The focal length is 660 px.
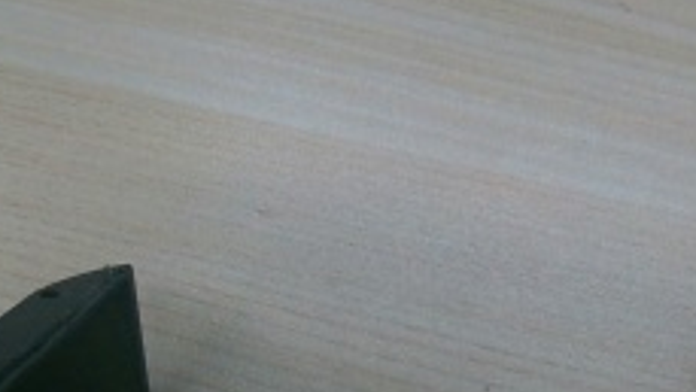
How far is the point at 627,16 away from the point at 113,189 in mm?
103

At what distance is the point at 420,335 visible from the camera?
99 mm

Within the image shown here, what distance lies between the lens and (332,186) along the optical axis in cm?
11.4

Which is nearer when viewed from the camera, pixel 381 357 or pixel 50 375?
pixel 50 375

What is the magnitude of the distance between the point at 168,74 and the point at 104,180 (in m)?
0.025

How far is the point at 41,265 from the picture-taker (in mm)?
110

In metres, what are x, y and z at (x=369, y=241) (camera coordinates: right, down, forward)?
(0.004, 0.008, 0.108)

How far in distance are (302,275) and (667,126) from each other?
0.070 meters

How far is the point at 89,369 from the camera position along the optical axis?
7.0cm

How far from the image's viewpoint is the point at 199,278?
0.107 m

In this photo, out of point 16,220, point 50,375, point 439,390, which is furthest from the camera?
point 16,220

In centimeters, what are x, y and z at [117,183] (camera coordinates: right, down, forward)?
(-3.9, -0.2, 11.8)

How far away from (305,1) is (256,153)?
3.8 cm

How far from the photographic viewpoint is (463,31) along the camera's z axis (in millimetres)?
131

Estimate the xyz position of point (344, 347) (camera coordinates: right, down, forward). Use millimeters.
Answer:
(0, 23, 99)

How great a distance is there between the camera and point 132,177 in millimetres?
118

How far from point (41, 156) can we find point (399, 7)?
0.073 metres

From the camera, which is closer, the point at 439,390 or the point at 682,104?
the point at 439,390

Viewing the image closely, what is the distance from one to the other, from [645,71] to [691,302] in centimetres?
4.7

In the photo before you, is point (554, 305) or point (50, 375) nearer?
point (50, 375)

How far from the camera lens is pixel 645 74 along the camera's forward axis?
0.122 meters

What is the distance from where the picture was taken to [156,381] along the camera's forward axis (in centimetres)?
9.9

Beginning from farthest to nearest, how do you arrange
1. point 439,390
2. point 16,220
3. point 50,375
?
point 16,220, point 439,390, point 50,375
